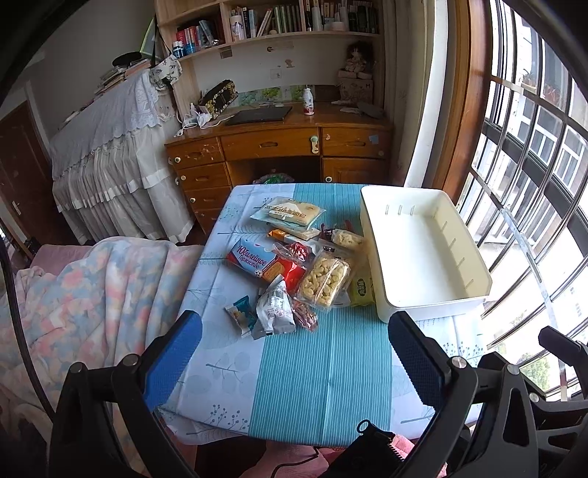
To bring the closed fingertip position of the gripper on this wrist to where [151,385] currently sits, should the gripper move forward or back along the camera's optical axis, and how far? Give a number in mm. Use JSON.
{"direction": "back", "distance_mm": 71}

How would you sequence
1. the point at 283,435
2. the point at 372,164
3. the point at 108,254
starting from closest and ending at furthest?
the point at 283,435 < the point at 108,254 < the point at 372,164

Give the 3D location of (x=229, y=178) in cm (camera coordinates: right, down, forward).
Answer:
(-35.2, -39.7, 118.7)

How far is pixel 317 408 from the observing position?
0.981 feet

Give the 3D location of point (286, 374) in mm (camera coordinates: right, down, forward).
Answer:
(-10, 210, 343)

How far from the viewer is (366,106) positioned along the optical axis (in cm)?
92.2

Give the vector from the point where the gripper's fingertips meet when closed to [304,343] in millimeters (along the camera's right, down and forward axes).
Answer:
(21, 132, 246)

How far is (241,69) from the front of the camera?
1.099 meters

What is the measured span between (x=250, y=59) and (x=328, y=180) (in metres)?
0.962

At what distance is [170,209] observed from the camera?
130.7 centimetres

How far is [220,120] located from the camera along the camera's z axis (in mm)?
1109

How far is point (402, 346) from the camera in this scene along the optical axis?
0.093 metres

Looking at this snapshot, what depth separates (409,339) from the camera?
0.284ft

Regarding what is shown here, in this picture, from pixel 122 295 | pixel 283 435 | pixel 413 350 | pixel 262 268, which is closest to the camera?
pixel 413 350

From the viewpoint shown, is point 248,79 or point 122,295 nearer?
point 122,295

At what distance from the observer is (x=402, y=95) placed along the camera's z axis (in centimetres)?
64.3

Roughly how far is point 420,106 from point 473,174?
306mm

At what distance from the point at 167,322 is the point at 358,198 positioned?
1.914 ft

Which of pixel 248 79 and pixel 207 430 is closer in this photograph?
pixel 207 430

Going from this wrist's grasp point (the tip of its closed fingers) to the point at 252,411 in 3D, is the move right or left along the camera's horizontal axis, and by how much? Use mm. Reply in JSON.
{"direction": "left", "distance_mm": 67}

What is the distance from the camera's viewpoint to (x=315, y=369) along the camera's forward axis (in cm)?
34.4

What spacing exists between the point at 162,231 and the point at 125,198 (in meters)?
0.386

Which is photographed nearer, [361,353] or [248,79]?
[361,353]

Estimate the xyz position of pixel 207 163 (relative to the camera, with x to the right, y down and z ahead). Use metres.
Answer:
(-0.468, -0.472, 1.115)

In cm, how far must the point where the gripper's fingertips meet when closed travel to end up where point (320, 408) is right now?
28.0

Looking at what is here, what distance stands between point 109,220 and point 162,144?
0.810 metres

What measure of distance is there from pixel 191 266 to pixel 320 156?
0.796 metres
